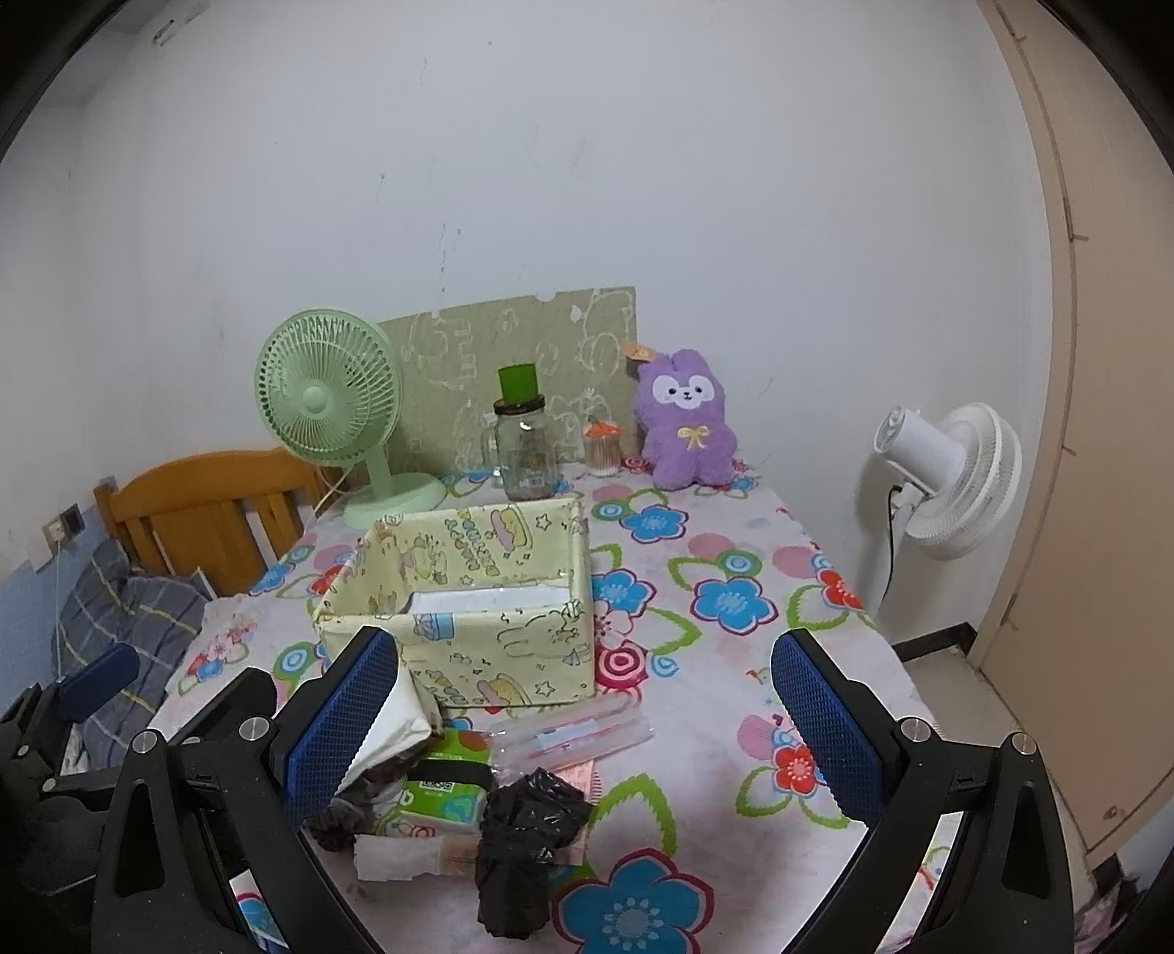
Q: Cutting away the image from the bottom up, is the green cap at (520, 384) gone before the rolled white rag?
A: no
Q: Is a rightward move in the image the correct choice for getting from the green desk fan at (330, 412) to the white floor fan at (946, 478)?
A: yes
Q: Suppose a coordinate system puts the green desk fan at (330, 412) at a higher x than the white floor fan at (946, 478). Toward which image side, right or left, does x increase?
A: left
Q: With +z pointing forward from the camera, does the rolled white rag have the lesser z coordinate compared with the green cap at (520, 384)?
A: yes
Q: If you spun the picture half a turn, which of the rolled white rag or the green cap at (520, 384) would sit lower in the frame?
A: the green cap
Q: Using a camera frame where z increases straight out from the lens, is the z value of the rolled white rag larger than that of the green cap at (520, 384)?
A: no
